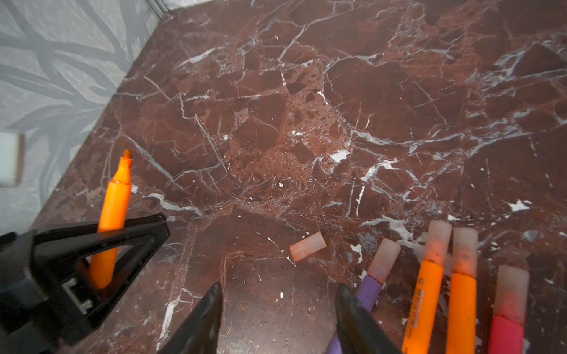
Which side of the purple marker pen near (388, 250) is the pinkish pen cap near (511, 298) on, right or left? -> Right
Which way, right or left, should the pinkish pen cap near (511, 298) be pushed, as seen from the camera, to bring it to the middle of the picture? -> Left
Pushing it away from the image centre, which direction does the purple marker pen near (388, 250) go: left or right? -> Right
